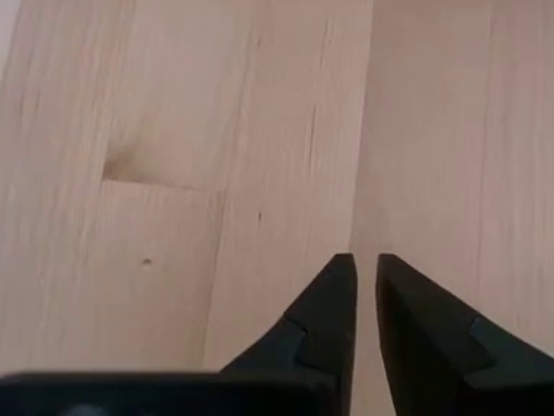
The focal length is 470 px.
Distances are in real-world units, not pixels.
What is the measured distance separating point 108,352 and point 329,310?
4.85 inches

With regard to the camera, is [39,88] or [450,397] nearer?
[450,397]

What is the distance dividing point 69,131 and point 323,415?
17.4cm

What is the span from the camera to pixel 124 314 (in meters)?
0.174

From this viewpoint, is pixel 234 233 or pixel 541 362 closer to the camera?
pixel 541 362

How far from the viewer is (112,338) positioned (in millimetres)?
174

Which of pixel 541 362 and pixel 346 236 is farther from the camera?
pixel 346 236

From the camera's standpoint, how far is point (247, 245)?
17.4cm

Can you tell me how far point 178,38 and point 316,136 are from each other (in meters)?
0.067

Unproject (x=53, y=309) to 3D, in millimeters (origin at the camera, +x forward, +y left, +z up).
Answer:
(177, 79, -36)

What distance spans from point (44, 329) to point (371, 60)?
155 mm

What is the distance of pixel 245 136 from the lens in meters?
0.180

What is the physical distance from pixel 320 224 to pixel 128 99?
0.087 m

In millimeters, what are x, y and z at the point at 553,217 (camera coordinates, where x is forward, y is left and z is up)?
(163, -101, -3)

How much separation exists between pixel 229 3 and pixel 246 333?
4.98 inches

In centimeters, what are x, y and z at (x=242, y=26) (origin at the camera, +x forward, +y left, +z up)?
(18.7, 1.3, 7.1)

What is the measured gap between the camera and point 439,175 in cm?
17.0

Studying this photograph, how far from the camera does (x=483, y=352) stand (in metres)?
0.061

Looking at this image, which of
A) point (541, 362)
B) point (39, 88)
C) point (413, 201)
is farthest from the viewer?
point (39, 88)

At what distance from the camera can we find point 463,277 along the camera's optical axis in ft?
0.538

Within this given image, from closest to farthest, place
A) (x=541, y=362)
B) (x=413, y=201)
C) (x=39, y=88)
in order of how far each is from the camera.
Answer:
(x=541, y=362) → (x=413, y=201) → (x=39, y=88)

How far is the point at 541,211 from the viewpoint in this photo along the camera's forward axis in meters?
0.164

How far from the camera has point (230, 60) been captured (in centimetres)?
18.5
